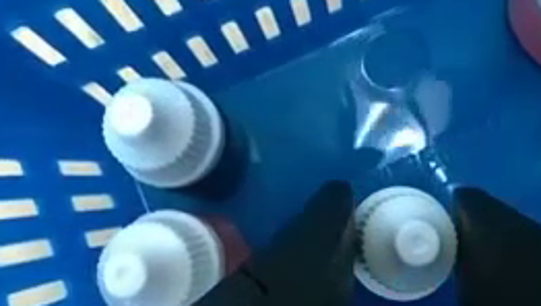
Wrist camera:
please estimate depth for point <126, 71>
Use mm. Tell me briefly. 129 mm, roughly.
What distance separates point <85, 71> from the camera (mm)? Answer in a sentence. The depth is 120 mm.
Guess how far point <461, 154> is from the lens. Use mm. Tell me briefly. Depth: 139 mm.
Point <27, 13> is how far from the camera (mm)? Tell me briefly. About 100 mm.
what is distance of point <502, 164> to the camera
Use mm. Tell me briefly. Maybe 138 mm.
